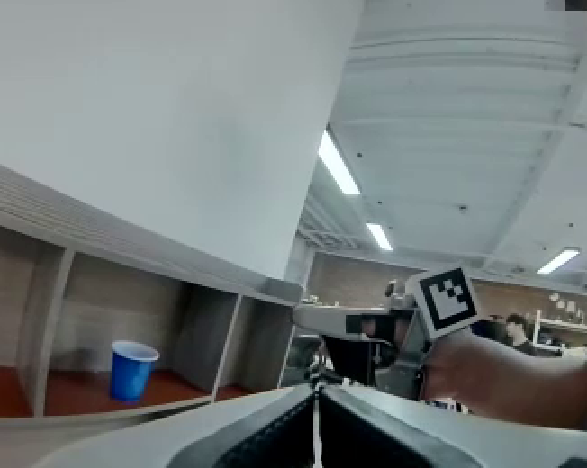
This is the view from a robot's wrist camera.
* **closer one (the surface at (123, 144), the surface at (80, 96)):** the surface at (80, 96)
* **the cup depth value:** 33.9 cm
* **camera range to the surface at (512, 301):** 392.2 cm
